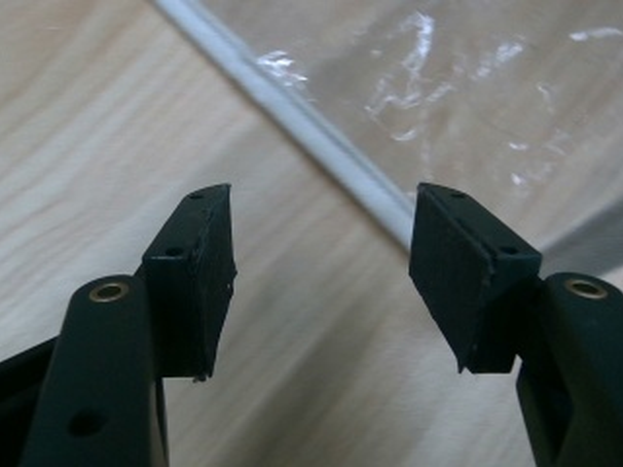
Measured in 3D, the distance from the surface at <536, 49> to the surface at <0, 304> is 20 cm.
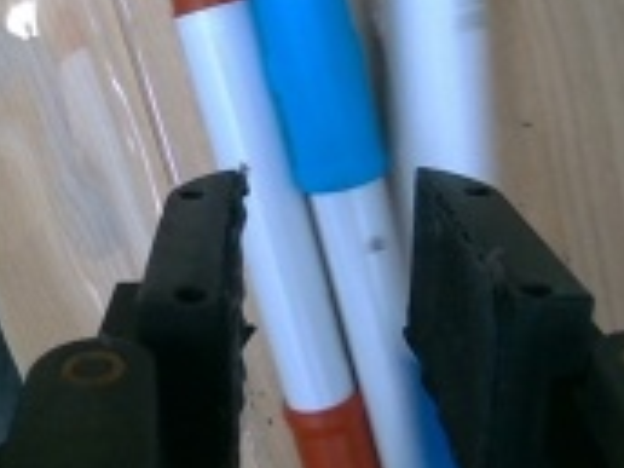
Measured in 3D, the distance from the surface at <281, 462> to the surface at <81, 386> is 12 cm.
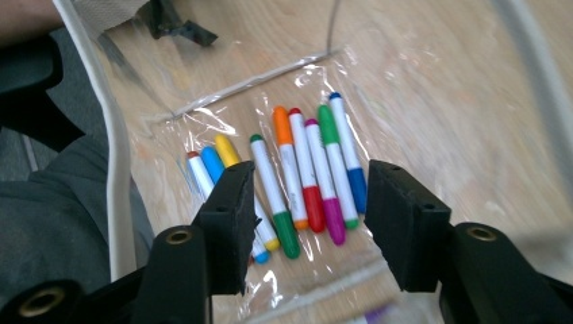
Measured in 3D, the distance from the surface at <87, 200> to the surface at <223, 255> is 34 cm.
